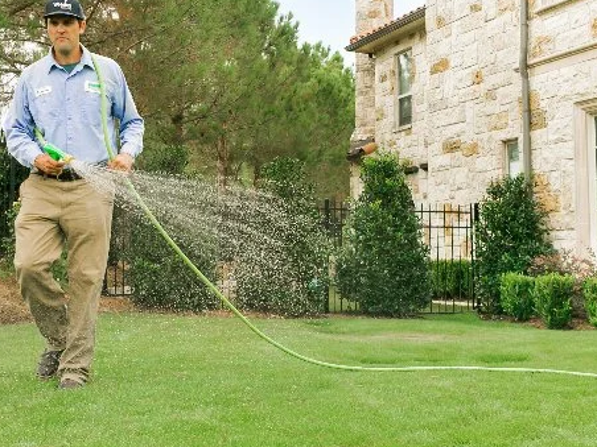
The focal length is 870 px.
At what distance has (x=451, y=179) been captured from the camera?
41.9 ft

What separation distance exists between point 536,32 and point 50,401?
8711mm

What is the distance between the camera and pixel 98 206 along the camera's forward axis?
423cm

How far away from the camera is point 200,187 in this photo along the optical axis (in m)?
10.8

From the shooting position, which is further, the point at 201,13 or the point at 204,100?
the point at 204,100

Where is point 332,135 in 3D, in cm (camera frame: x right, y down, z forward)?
(94, -251, 2476)

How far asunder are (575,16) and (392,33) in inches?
233

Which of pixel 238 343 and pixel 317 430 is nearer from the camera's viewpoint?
pixel 317 430

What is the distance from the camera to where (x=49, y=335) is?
4282 millimetres

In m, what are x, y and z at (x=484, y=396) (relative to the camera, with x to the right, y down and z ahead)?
(0.79, 0.74, 3.78)

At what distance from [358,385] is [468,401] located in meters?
0.59

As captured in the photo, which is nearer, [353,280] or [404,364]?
[404,364]

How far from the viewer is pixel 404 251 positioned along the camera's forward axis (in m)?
10.4

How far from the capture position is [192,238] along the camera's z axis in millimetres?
10150

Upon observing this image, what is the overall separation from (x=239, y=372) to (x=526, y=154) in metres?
7.18

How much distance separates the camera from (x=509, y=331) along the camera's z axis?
8.01 metres

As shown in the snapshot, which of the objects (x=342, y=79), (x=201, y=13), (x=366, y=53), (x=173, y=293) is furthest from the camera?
(x=342, y=79)

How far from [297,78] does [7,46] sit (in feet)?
34.4

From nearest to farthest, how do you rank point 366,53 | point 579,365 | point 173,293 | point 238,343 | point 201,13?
point 579,365, point 238,343, point 173,293, point 201,13, point 366,53

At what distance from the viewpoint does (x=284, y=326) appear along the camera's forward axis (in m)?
8.59

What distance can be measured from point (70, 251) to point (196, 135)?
15.3 m

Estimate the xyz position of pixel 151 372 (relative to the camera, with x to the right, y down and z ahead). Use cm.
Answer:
(-77, 78, 451)

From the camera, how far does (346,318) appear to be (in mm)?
9944
